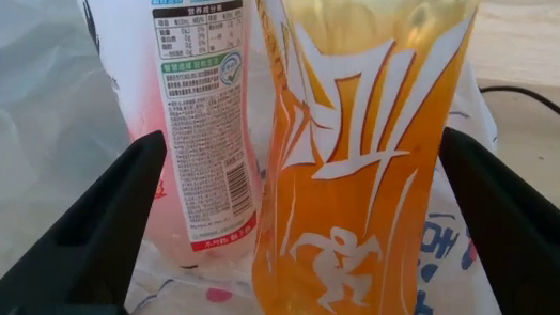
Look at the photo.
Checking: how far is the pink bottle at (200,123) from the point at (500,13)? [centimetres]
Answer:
~38.9 cm
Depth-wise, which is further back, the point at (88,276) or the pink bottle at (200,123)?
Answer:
The farther one is the pink bottle at (200,123).
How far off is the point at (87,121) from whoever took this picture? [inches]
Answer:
Its depth is about 8.8 in.
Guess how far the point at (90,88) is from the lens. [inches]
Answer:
Close to 8.8 in.
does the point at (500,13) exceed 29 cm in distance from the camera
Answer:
yes
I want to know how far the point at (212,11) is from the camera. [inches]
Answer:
It's roughly 4.5 in from the lens.
